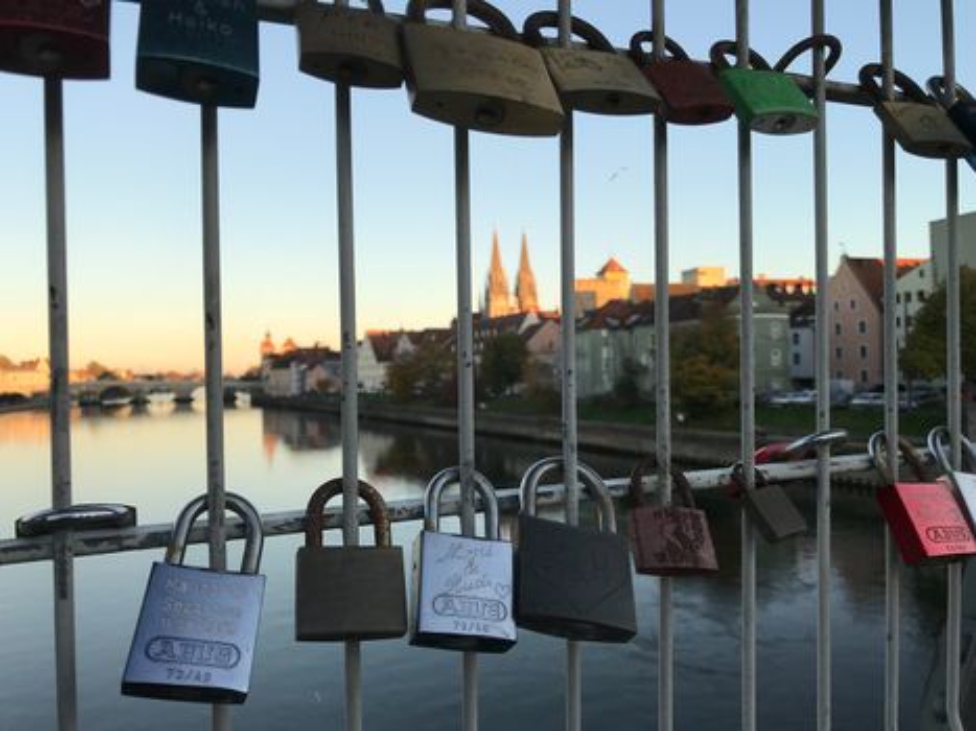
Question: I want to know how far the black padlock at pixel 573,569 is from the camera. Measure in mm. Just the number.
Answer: 482

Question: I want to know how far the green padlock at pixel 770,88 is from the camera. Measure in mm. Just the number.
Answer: 540

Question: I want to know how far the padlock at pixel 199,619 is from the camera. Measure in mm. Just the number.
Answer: 436

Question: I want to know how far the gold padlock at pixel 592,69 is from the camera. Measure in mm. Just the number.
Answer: 509

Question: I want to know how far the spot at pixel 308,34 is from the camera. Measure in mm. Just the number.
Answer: 463

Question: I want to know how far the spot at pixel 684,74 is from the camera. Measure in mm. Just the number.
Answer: 538

